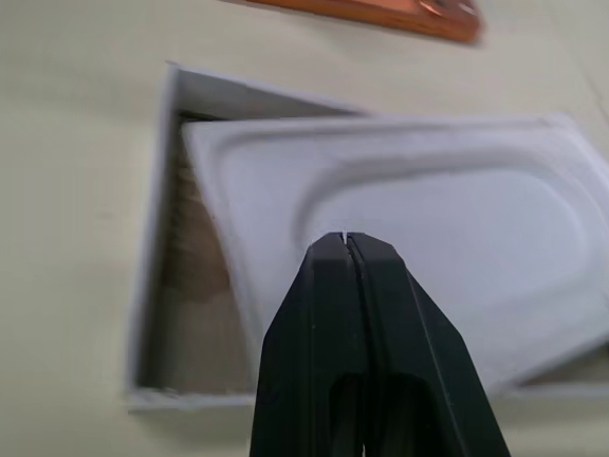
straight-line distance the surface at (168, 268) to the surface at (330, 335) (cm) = 7
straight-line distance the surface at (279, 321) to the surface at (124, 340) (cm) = 6
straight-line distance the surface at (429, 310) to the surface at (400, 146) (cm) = 9
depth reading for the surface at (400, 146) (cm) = 14
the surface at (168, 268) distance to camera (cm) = 12
